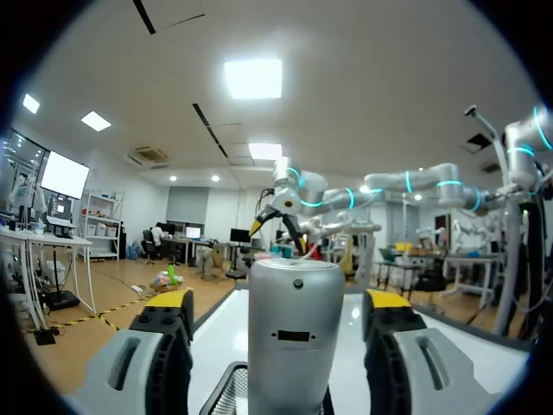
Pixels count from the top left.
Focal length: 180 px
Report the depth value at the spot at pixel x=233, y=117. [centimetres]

about 236.2 cm

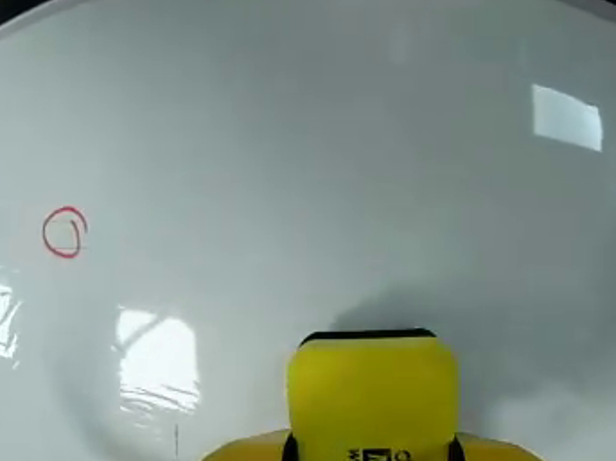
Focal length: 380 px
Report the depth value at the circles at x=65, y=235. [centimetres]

about 16.0 cm

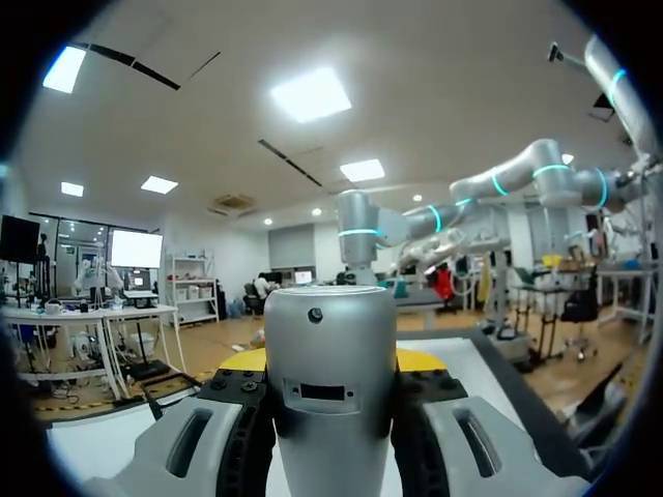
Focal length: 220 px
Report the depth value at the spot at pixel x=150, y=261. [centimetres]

about 167.1 cm

